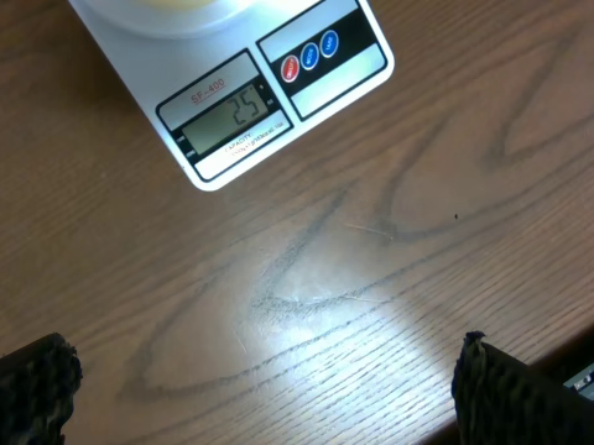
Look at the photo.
Depth reading at the scale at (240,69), in m? -> 0.242
Move the jaws to point at the scale: how far each way, in m? Count right and down as positive. -> [-0.018, -0.049]
